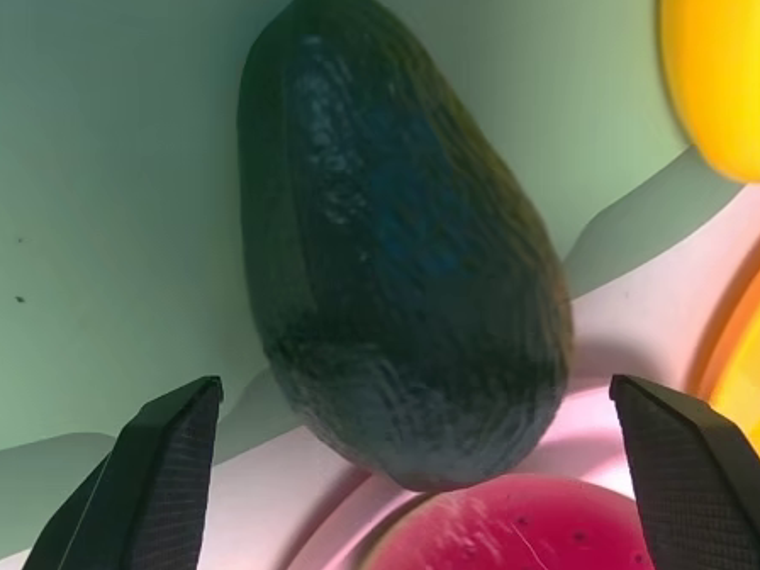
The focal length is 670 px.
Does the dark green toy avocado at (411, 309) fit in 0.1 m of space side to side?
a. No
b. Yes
b.
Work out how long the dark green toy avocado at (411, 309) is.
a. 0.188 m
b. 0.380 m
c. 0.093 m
c.
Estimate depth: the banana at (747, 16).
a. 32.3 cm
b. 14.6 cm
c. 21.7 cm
b.
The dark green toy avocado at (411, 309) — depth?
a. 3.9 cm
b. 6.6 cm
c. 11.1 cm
c.
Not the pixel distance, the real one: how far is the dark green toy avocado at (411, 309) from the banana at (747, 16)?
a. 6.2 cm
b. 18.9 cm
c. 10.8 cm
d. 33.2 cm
c.
